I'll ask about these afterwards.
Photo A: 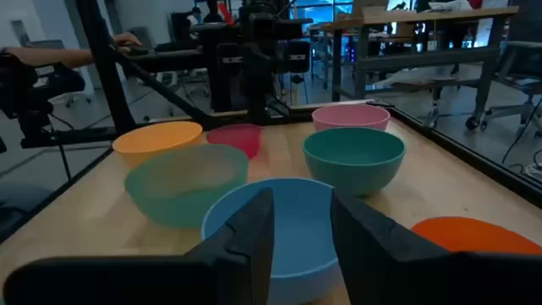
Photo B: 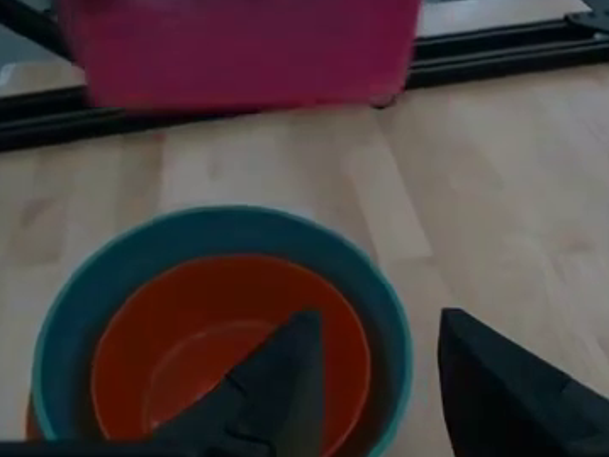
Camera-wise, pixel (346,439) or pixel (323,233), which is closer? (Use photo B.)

pixel (346,439)

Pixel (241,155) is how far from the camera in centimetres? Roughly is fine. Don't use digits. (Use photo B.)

fifty-five centimetres

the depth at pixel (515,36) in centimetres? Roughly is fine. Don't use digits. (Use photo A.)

two hundred thirty-five centimetres

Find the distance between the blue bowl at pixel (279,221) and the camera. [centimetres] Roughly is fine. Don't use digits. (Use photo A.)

thirty-two centimetres

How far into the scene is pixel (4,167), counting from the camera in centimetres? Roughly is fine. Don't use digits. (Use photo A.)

two hundred forty-three centimetres

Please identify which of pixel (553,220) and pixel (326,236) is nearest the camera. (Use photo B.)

pixel (326,236)

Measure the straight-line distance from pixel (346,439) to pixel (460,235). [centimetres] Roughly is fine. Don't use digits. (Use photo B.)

twenty-seven centimetres

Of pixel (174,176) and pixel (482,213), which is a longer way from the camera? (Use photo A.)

pixel (174,176)

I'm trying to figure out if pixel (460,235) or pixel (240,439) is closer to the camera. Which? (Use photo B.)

pixel (240,439)

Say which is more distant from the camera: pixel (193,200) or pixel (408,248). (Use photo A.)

pixel (193,200)

